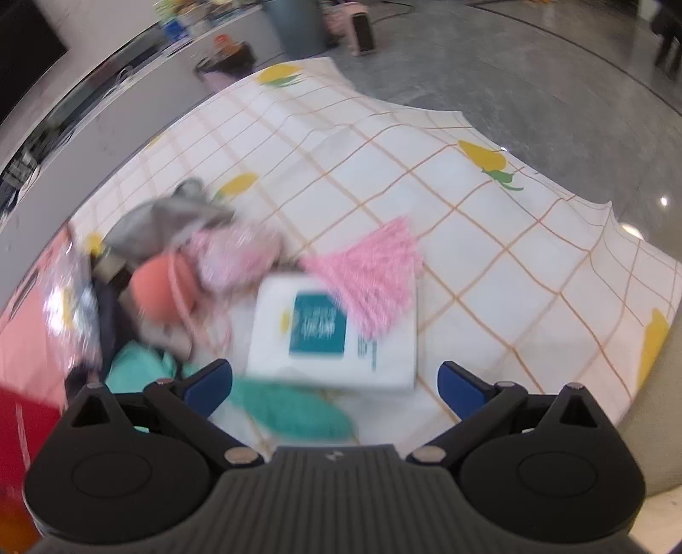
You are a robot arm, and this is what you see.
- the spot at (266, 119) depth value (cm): 31.1
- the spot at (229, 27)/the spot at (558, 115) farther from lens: spot at (229, 27)
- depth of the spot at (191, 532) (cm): 3.6
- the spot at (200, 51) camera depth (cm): 104.4
